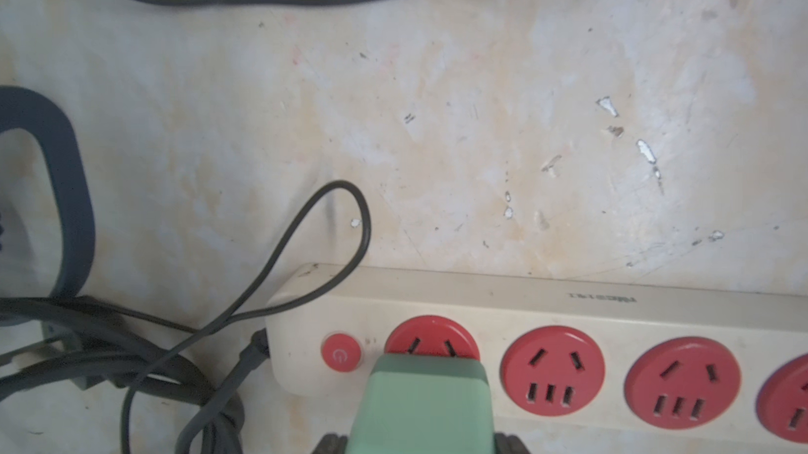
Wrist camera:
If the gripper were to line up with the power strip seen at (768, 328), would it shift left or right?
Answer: Right
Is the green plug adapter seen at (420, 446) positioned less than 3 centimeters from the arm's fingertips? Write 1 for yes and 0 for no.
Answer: 1
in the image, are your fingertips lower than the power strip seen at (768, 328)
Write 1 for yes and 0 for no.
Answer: 1
